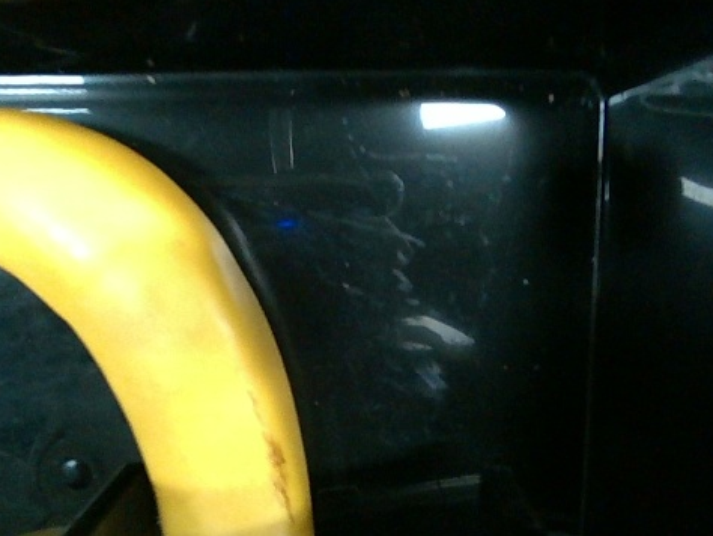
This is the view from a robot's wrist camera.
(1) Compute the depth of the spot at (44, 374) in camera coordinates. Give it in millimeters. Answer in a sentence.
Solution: The spot at (44, 374) sits about 157 millimetres away.
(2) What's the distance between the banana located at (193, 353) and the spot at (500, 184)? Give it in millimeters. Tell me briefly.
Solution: About 92 millimetres apart.
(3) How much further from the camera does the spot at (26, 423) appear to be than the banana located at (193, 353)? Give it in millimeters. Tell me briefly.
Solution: Something like 38 millimetres.
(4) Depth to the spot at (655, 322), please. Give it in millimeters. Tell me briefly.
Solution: 145 millimetres.
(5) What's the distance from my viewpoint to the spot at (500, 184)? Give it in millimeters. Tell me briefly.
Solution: Roughly 159 millimetres from the viewpoint.
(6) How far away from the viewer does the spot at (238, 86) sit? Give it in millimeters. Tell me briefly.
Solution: Somewhere near 151 millimetres.
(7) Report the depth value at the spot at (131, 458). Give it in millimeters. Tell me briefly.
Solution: Depth: 161 millimetres.
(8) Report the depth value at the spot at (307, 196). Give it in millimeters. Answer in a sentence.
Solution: It's about 156 millimetres away.
